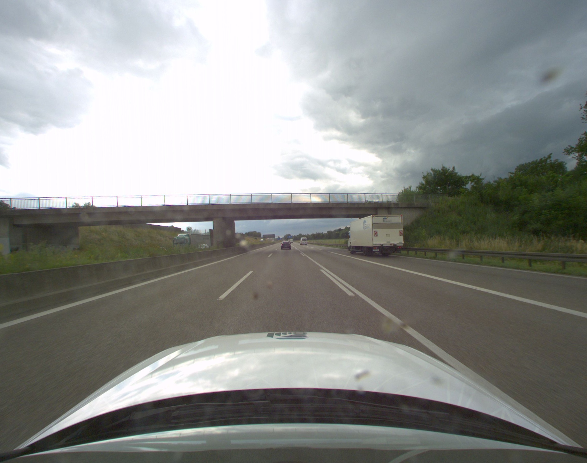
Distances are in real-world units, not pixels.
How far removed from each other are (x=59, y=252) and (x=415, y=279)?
134 ft

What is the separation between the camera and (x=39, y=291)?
583 centimetres

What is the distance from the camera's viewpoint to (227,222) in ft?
107

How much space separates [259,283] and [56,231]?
36.3m

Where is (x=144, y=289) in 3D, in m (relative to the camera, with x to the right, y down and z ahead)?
(-5.02, 1.92, 8.00)

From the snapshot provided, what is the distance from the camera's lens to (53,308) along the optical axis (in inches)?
222

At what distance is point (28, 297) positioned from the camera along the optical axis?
550 centimetres

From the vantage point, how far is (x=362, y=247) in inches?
981

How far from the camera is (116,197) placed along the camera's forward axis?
26.9 m

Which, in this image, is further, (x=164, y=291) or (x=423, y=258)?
(x=423, y=258)

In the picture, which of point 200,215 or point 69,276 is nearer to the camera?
point 69,276

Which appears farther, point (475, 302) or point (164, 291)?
point (164, 291)

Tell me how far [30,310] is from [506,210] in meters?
40.6

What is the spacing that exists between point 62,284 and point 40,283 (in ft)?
1.97

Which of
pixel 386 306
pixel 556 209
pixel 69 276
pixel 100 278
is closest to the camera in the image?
pixel 386 306

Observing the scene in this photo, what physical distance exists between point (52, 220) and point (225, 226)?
61.0ft

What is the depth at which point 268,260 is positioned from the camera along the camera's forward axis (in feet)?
63.8

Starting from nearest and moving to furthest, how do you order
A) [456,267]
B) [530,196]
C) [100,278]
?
1. [100,278]
2. [456,267]
3. [530,196]

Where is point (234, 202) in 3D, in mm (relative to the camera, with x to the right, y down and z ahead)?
(-7167, -3432, 29630)

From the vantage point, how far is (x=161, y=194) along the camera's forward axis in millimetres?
26352

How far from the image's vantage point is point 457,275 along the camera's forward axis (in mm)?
9994

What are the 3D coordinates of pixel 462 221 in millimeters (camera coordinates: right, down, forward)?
(19525, -1092, 29627)

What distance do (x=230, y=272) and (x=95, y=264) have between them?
547 centimetres
